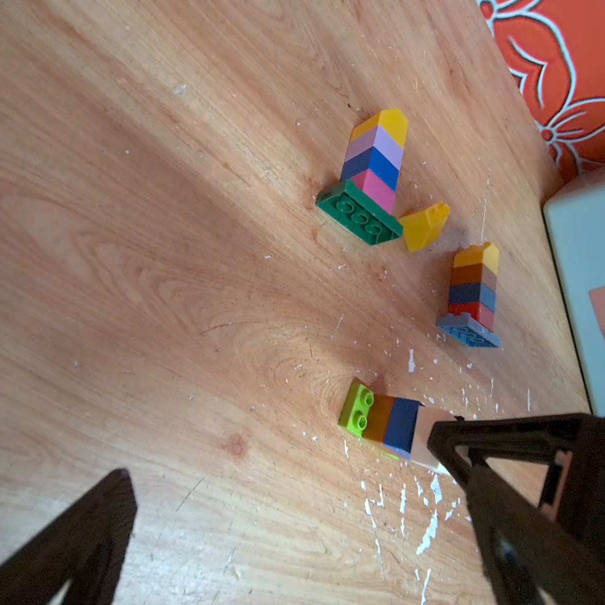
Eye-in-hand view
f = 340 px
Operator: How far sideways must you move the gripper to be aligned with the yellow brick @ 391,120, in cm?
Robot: right 7.4 centimeters
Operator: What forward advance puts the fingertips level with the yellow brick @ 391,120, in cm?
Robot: 23.2 centimeters
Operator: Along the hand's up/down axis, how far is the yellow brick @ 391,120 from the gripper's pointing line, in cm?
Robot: up 8.1 centimeters
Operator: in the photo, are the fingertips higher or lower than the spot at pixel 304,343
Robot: lower
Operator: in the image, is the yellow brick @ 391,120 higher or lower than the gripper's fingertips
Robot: higher
